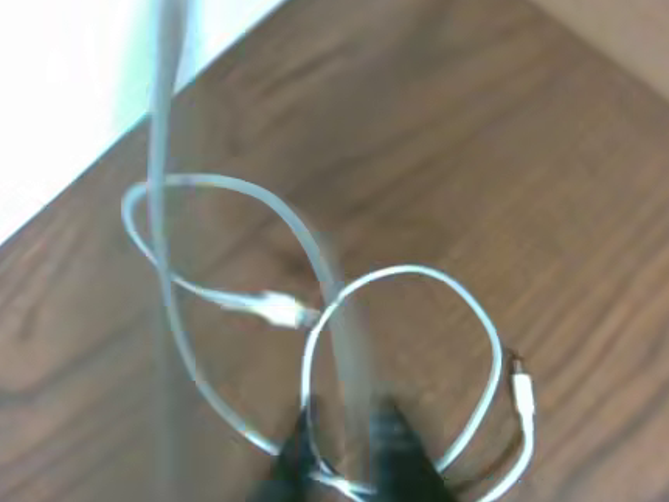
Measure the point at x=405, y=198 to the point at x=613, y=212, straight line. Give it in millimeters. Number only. 107
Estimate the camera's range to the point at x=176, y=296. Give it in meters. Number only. 0.283
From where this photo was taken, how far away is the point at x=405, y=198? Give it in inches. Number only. 10.9
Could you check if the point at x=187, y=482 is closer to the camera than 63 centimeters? Yes.
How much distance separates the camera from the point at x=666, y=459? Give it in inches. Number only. 8.7
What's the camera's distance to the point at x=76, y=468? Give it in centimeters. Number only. 26.5
